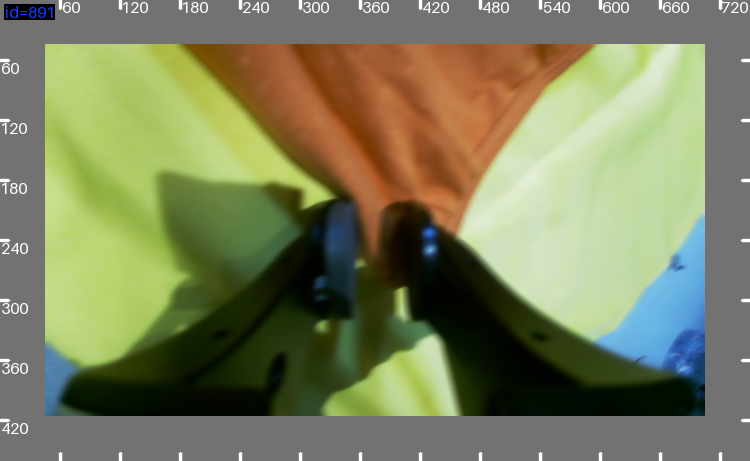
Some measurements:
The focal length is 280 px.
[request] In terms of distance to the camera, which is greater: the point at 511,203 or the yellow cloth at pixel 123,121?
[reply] The point at 511,203
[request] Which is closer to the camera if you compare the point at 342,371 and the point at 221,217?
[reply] The point at 221,217
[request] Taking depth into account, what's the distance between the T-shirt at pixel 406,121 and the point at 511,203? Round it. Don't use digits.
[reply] Three inches
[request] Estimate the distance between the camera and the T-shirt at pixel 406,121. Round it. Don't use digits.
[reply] Five inches
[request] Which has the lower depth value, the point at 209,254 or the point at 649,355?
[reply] The point at 209,254
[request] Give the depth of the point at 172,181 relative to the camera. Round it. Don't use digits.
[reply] Four inches
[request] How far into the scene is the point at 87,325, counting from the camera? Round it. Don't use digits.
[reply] Four inches
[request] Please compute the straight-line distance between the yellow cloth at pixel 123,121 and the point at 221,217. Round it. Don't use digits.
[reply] Two inches
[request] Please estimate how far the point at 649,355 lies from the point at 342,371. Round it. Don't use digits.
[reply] Sixteen inches
